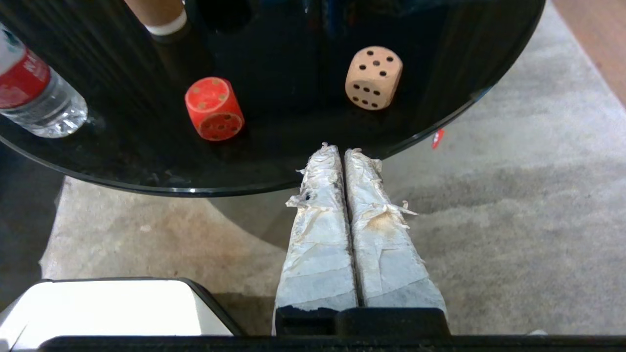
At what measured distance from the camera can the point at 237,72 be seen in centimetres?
39.7

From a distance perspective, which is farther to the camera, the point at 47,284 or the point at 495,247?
the point at 495,247

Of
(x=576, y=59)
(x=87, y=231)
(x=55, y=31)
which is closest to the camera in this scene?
(x=55, y=31)

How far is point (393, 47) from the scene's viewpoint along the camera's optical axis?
0.40 m

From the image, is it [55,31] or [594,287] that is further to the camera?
[594,287]

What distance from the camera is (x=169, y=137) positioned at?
35.9 cm

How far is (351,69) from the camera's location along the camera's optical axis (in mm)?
328

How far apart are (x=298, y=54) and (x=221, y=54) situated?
0.333 feet

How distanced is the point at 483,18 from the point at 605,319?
65.0cm

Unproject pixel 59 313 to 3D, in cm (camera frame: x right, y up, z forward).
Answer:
(-38.3, -20.5, 47.2)

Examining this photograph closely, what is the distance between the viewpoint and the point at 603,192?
0.74 meters

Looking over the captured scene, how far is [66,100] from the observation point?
34.7cm

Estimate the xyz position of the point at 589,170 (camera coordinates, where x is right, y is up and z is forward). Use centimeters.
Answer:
(68.1, 1.7, 76.6)

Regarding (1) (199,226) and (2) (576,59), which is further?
(2) (576,59)

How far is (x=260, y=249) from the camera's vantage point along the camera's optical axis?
28.66 inches

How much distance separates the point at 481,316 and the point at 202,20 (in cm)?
74.4

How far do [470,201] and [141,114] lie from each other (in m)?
0.70

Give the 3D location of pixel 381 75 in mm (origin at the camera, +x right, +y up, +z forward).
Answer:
(70, 106, 324)

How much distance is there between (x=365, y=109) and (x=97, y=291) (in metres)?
0.48

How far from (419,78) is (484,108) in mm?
593

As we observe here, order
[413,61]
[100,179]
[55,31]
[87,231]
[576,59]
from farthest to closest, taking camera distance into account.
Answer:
[576,59] → [87,231] → [55,31] → [413,61] → [100,179]

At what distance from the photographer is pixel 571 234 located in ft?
2.30

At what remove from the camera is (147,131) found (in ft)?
1.19
